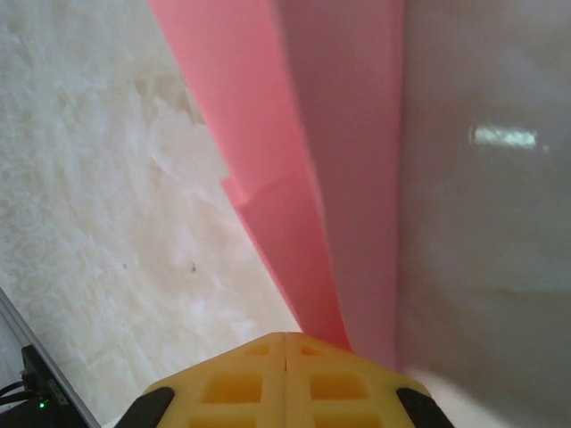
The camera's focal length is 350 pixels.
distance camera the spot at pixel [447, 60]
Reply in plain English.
The spot at pixel [447, 60] is at a depth of 0.076 meters.
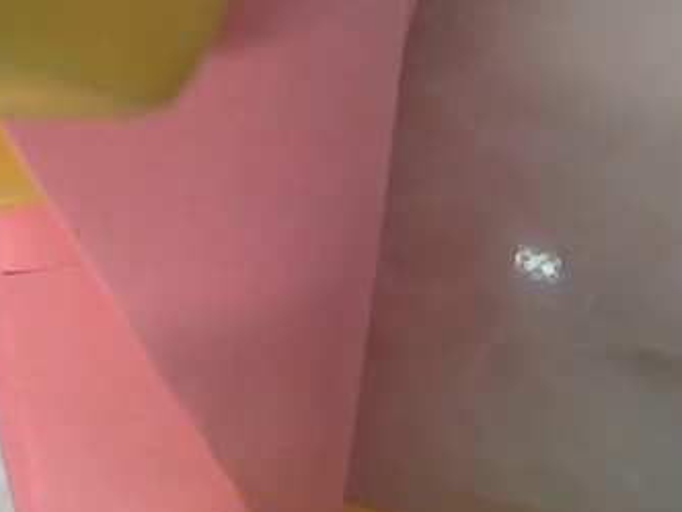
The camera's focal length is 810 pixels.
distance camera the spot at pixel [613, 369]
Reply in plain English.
The spot at pixel [613, 369] is at a depth of 0.092 meters.
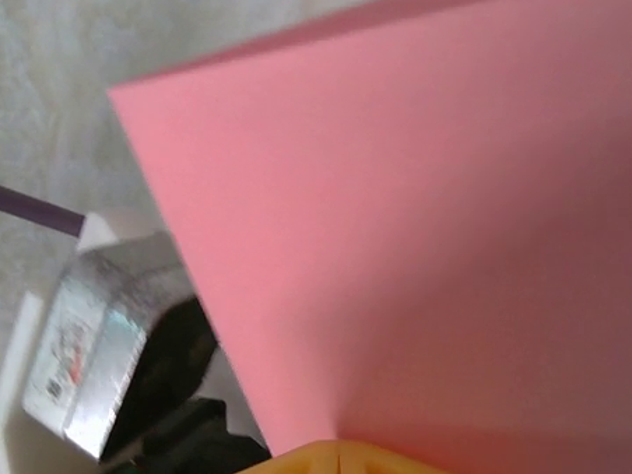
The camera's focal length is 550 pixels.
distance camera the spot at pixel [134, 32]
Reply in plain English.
The spot at pixel [134, 32] is at a depth of 0.250 meters.
